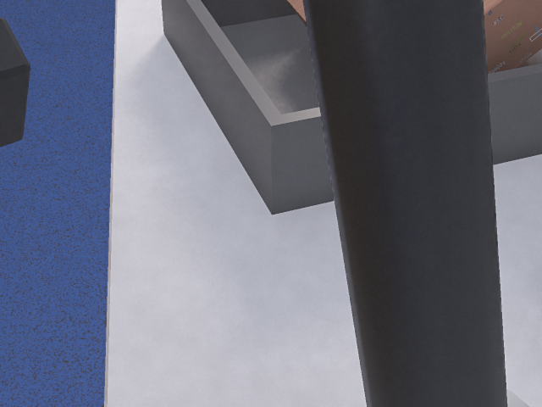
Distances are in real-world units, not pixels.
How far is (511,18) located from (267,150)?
0.209 meters

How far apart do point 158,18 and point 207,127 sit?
0.678 feet

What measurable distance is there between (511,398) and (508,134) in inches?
15.52

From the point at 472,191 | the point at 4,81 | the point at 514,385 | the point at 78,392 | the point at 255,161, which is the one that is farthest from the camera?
the point at 78,392

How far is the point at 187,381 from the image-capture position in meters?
0.573

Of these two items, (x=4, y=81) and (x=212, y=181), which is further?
(x=212, y=181)

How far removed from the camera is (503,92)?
0.710 m

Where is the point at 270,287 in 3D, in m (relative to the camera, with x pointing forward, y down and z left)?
(0.638, 0.054, 0.000)

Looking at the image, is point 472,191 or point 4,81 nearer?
point 472,191

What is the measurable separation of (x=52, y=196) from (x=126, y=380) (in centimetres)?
177.6

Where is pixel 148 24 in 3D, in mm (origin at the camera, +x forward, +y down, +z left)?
(942, -172, 118)

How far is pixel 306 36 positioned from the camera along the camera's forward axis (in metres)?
0.913

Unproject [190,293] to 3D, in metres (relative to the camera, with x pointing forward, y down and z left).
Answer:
(0.633, 0.058, 0.052)

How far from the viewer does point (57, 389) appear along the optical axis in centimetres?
181.0

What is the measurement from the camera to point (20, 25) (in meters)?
2.999

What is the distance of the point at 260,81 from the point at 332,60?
1.920 feet

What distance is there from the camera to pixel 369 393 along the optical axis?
33.4cm

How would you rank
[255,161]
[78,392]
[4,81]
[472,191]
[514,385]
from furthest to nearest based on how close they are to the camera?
[78,392] > [255,161] > [514,385] > [4,81] > [472,191]

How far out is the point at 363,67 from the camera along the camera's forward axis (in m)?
0.259

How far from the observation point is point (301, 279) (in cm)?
64.4

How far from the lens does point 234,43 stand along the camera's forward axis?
0.903 meters

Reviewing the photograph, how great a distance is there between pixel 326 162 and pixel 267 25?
0.284 metres

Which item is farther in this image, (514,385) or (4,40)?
(514,385)
